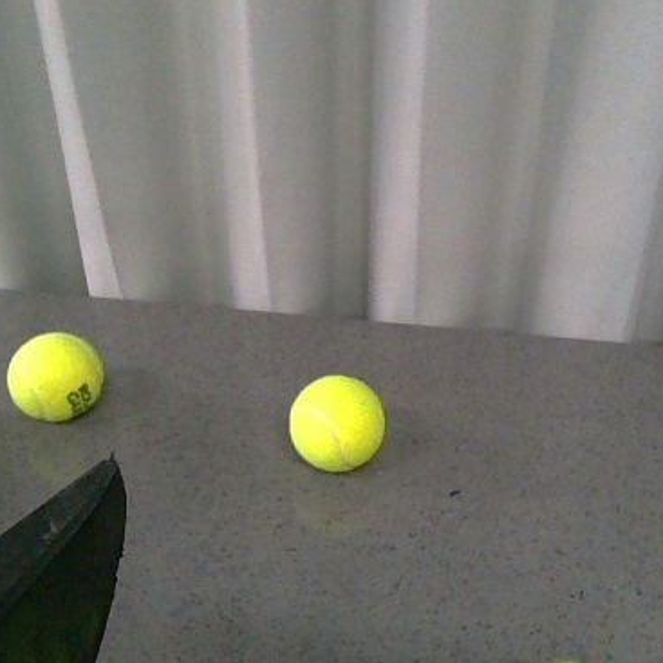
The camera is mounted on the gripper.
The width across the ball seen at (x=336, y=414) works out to 0.07 m.
